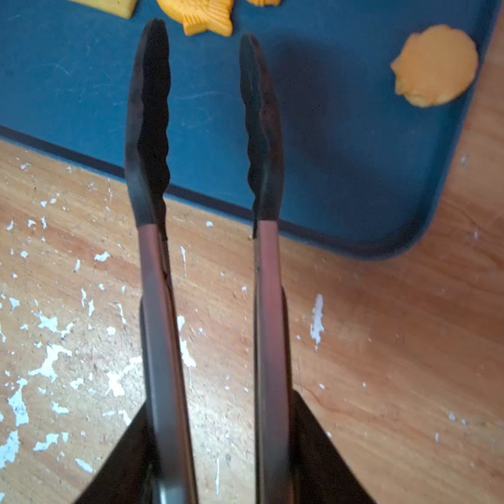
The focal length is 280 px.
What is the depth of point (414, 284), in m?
0.174
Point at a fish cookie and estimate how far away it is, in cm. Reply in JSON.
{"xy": [436, 64], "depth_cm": 15.7}
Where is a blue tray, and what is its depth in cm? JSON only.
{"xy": [27, 65], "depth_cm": 21.8}
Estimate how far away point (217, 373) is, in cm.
18.9
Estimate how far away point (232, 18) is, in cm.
19.5
